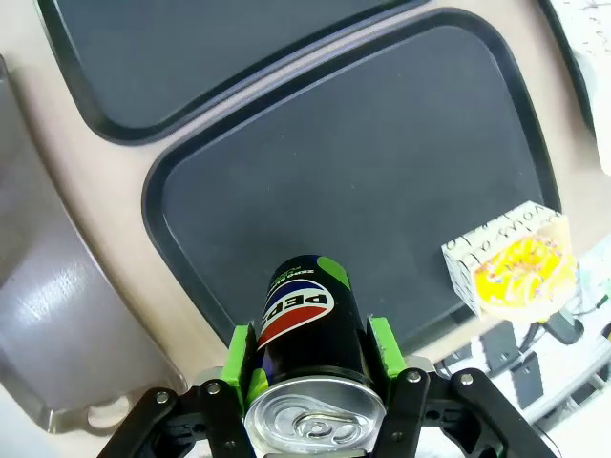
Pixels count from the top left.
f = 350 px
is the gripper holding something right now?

Yes, it is.

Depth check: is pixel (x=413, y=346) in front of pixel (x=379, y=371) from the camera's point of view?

No.

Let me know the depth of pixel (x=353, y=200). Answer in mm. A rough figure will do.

273 mm.

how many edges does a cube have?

A cube has 12 edges.

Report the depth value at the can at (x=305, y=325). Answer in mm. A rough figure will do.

138 mm.

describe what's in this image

A wrist camera view of a gripper with green fingertips holding a black Pepsi can over a dark tray, with a small patterned box at the tray's edge and a shiny metal item on the left.

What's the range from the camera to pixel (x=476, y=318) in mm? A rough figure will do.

309 mm.

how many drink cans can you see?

There is one drink can.

